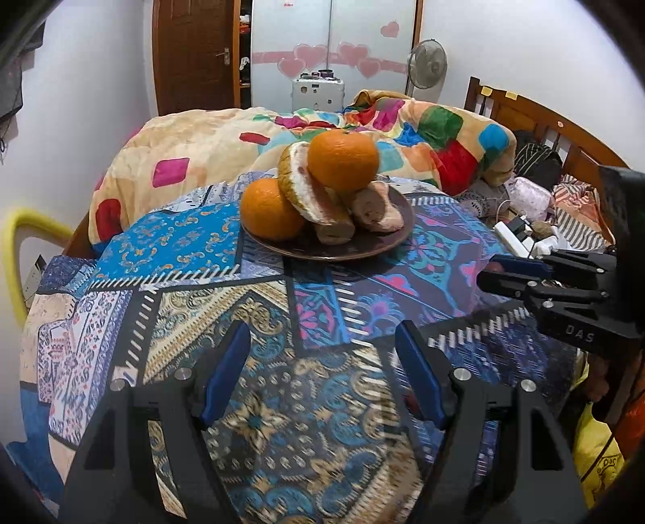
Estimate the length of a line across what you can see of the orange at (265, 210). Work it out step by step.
Physical size ≈ 6.0 cm
Endpoints: (248, 186), (286, 240)
Apparent size = sqrt((286 - 248)^2 + (240 - 186)^2) = 66 px
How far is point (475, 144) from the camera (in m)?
0.520
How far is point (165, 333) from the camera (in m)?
0.163
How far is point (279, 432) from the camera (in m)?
0.119
